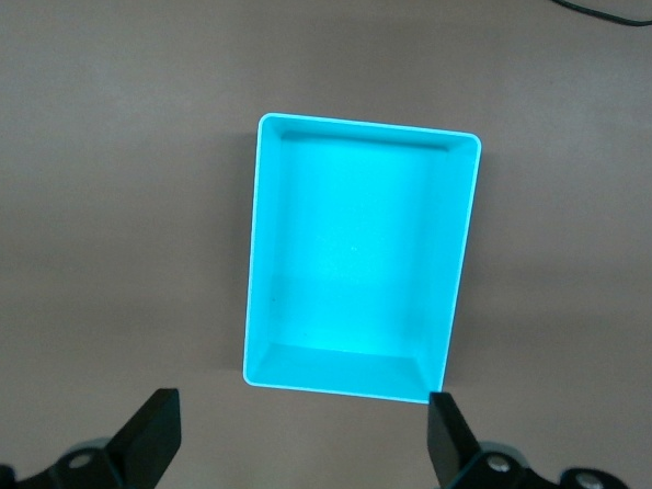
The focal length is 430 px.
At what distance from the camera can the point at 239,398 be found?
624 millimetres

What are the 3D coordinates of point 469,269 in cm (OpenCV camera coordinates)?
(19.5, 3.4, 57.0)

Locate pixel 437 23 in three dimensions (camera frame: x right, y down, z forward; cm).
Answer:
(13.8, -27.4, 52.0)

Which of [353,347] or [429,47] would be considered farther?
[353,347]

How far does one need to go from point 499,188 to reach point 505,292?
0.143 meters

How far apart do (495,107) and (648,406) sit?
0.479 m

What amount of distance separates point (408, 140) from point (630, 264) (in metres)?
0.347

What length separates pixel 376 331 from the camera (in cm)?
59.2

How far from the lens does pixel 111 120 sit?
1.842 feet

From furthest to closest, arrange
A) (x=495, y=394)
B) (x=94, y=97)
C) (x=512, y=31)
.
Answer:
(x=495, y=394), (x=94, y=97), (x=512, y=31)

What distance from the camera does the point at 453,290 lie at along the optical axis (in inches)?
18.69

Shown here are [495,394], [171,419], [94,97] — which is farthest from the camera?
[495,394]

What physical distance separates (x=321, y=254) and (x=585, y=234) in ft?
1.163

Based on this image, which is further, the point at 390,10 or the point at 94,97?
the point at 94,97

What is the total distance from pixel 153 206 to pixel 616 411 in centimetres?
71.5

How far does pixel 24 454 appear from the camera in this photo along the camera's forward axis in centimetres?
65.7

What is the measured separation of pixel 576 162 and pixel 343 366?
1.328ft

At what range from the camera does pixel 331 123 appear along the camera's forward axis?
46.2 cm

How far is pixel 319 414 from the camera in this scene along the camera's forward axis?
2.040 feet

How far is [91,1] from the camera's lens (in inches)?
21.11

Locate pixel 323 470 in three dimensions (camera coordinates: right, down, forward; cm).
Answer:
(-0.3, 34.4, 63.9)

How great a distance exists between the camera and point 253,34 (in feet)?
1.750

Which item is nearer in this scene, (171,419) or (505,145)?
(171,419)
